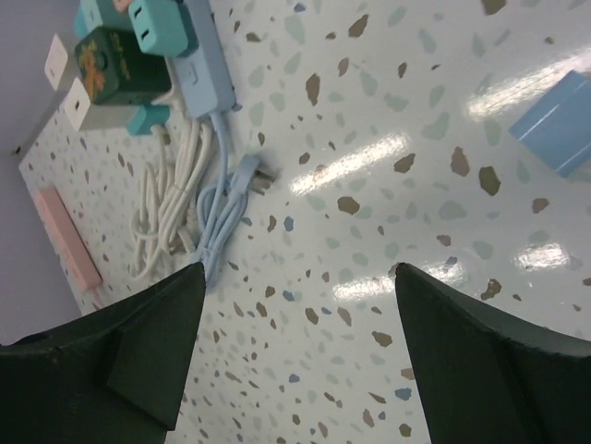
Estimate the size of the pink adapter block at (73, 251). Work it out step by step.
Physical size ≈ 20.4 cm
Opposite edges: (41, 189), (92, 289)
Apparent size = √((92 − 41)² + (289 − 189)²) = 112 px
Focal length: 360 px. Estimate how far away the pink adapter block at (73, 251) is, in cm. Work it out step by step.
Distance from the camera = focal length × physical size / apparent size = 360 × 20.4 / 112 = 65.6 cm
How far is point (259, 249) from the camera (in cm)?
39.4
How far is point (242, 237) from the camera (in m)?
0.405
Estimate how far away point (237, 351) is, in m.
0.469
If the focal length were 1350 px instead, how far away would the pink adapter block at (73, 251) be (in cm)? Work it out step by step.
Distance from the camera = focal length × physical size / apparent size = 1350 × 20.4 / 112 = 245.9 cm
